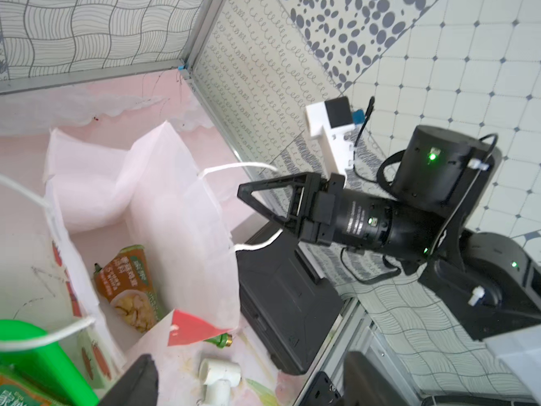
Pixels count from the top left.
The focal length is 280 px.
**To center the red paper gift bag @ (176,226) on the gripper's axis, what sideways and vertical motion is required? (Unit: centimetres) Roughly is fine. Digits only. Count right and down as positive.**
-9, 8

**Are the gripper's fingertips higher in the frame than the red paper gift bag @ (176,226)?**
no

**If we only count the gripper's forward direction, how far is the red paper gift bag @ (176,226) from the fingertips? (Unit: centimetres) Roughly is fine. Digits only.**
23

